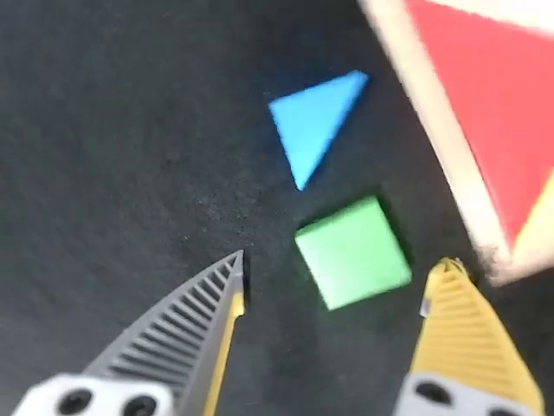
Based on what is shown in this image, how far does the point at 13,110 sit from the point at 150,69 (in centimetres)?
6.1

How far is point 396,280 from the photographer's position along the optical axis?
15.8cm

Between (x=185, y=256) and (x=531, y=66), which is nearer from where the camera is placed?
(x=531, y=66)

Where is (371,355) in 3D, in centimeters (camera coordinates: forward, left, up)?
(17.6, -4.7, -6.8)

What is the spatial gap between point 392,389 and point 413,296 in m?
0.048

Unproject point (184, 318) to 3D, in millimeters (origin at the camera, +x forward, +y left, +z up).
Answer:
(98, 21, -29)

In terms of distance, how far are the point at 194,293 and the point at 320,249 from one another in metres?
0.065

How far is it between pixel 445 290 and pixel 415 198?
4.8 centimetres

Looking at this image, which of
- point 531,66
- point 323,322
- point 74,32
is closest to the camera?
point 531,66

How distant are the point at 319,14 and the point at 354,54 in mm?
18

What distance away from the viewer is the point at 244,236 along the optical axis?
16.5 centimetres

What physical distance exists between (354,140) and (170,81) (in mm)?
73

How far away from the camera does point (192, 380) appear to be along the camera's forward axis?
0.080 metres

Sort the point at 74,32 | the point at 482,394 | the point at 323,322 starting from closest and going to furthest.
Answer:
1. the point at 482,394
2. the point at 74,32
3. the point at 323,322

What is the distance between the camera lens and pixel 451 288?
114 millimetres

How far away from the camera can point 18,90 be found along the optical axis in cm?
15.8

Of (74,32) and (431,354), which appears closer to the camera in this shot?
(431,354)

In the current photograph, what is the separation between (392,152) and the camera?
0.486 feet

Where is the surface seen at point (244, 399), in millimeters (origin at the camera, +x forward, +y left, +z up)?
(191, 11, -95)

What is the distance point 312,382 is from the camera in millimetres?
184

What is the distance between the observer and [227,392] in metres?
0.190

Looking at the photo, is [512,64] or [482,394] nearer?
[482,394]

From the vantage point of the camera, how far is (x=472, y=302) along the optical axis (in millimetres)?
107
